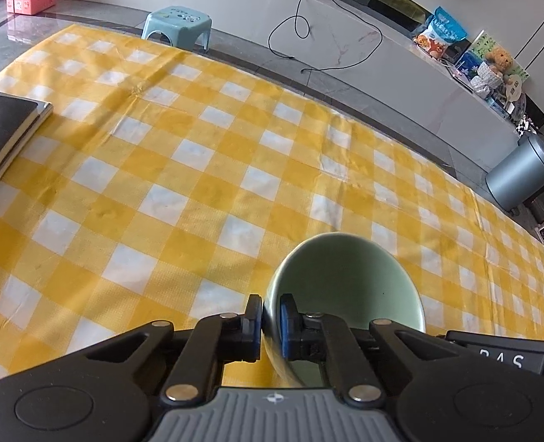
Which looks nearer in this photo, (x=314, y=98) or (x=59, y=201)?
(x=59, y=201)

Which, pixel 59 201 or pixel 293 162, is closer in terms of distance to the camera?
pixel 59 201

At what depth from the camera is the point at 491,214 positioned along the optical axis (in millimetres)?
394

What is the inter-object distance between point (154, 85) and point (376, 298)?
281 millimetres

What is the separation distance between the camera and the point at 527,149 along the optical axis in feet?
3.652

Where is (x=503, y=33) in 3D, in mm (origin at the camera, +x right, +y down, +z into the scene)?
(1158, -953, 1023)

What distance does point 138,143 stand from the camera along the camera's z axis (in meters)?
0.239

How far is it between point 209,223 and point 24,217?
0.464 ft

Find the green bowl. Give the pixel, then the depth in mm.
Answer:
(350, 279), 183 mm

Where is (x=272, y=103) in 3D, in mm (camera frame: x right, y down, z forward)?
(0, -129, 328)

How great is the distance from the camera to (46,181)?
0.625 feet

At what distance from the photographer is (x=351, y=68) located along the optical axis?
122.1 cm

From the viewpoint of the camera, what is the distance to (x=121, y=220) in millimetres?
199

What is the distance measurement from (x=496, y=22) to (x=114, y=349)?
1793 millimetres

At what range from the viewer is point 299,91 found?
1121mm

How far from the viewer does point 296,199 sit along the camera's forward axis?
26.4 centimetres

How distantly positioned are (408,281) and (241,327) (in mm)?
111

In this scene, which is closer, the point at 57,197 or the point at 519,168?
the point at 57,197
